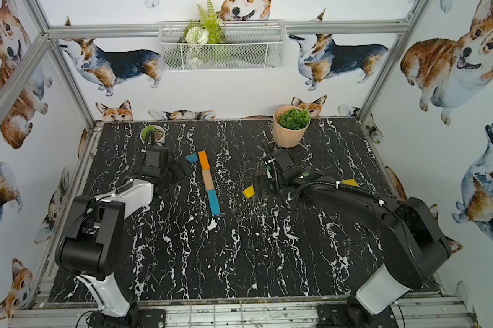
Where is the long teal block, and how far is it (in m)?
(216, 210), 0.962 m
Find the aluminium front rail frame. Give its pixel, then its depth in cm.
(192, 322), 76.5 cm
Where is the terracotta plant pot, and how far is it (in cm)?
(290, 123), 107.7 cm
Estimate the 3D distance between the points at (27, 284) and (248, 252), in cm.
66.4
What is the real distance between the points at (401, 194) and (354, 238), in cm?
30.1
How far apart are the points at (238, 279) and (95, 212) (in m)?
0.492
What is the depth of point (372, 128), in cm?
122.8
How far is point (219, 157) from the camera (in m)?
1.118
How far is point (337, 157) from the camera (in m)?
1.119
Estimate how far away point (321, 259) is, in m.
0.864
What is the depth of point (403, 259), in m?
0.461
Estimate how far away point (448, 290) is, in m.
0.849
